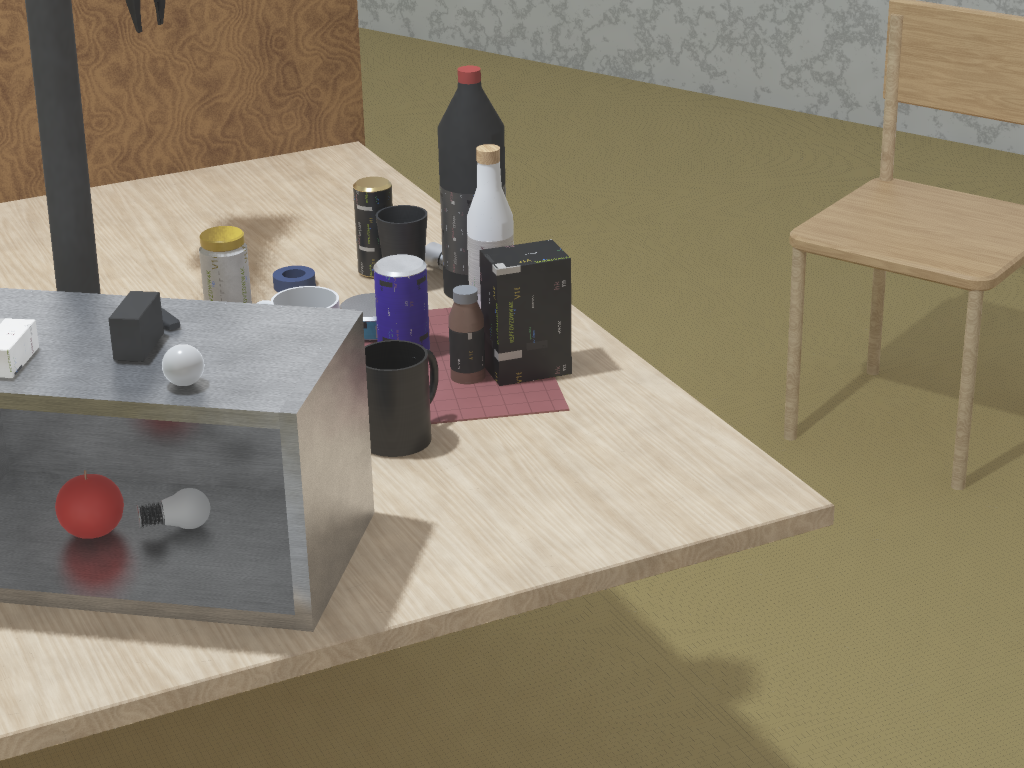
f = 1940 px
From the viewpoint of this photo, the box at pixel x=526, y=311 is 2.3 m away.
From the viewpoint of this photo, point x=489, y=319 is 2.4 m away.
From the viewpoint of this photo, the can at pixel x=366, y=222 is 2.6 m away.
